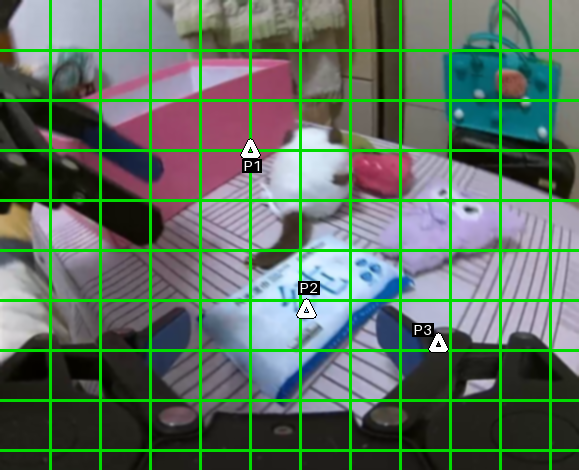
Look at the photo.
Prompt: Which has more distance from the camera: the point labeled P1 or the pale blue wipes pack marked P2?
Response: The point labeled P1

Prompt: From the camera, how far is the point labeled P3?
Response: Approximately 100 mm

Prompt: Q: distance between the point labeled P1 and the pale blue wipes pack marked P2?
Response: Approximately 239 mm

